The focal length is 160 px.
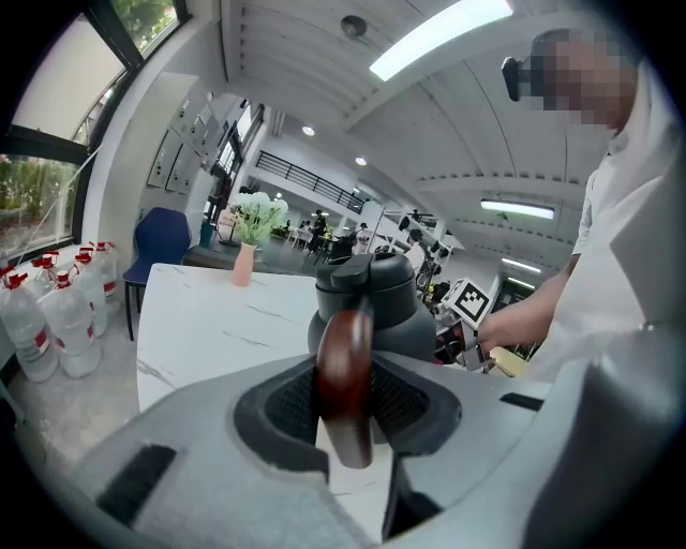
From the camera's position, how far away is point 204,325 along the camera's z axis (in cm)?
24.3

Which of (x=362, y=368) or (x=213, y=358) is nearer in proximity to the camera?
(x=362, y=368)

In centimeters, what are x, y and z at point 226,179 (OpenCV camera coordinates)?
(-244.3, -197.5, 269.2)

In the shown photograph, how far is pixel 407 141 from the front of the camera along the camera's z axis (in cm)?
204.0

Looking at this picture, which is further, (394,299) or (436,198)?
(436,198)

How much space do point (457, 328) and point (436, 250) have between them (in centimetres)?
349.3

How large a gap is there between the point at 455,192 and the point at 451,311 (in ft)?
12.159

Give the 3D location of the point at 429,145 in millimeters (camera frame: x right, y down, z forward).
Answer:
(1323, -1962, 1918)

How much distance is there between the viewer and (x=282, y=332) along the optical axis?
0.334 meters

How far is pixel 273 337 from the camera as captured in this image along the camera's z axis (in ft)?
1.013

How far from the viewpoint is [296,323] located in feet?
1.295

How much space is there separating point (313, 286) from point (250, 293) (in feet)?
1.073

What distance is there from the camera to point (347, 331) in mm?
86

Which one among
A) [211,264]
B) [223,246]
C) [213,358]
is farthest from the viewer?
[223,246]

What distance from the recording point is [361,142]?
7.668 feet

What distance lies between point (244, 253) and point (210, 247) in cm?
257.9

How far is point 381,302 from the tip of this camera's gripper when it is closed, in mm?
38

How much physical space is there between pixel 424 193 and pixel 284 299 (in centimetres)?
394.5

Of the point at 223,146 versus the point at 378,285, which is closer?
the point at 378,285

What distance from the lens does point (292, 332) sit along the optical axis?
0.349 metres

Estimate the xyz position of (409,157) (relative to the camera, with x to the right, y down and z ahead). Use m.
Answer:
(1.203, -2.085, 2.412)

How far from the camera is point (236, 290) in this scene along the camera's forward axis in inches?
16.51

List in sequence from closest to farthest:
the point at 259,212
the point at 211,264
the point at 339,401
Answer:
the point at 339,401 < the point at 259,212 < the point at 211,264

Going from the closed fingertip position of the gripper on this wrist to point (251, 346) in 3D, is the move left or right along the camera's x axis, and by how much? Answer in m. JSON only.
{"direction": "left", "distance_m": 0.174}

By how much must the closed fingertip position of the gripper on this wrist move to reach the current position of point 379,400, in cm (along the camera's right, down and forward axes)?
(1.3, 1.9, -3.3)

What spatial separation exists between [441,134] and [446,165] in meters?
0.718

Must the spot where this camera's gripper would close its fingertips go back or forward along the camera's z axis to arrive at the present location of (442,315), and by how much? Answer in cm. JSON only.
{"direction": "forward", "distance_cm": 15.5}
